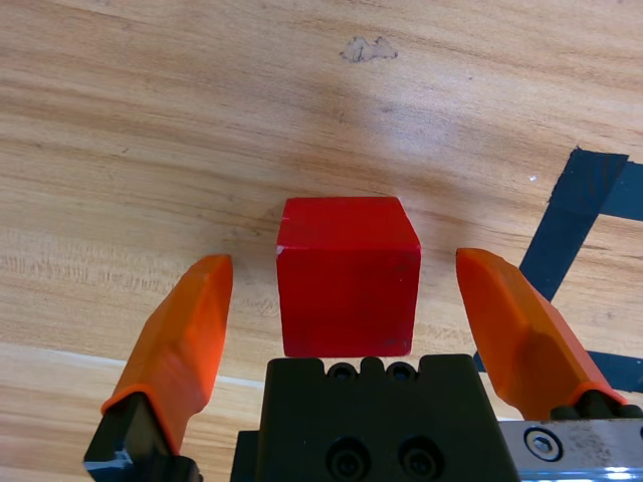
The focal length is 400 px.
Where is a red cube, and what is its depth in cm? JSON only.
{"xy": [347, 274], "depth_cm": 10.7}
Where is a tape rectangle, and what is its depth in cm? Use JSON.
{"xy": [593, 231], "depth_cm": 14.9}
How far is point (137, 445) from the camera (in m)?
0.073
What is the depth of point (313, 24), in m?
0.119
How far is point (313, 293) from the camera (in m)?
0.109
